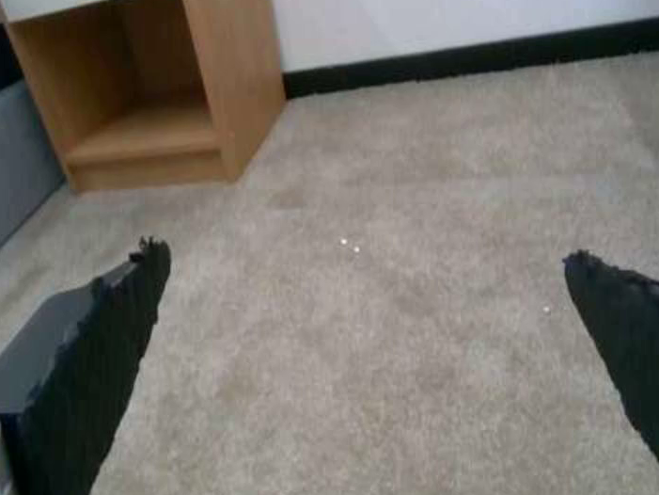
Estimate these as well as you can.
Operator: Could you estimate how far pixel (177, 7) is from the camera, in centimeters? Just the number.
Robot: 107.1
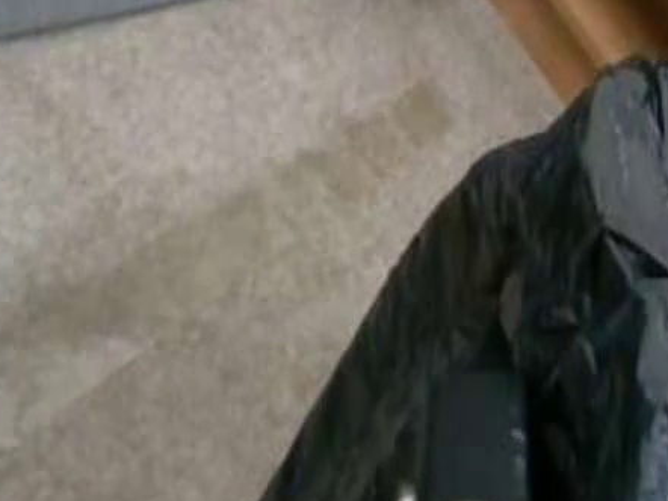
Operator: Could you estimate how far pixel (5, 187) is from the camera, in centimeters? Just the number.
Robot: 43.7
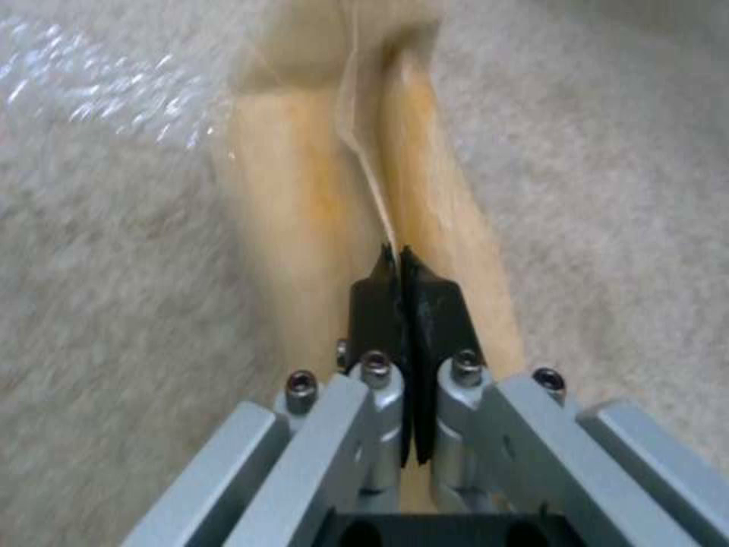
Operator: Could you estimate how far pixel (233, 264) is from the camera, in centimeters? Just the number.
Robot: 16.8
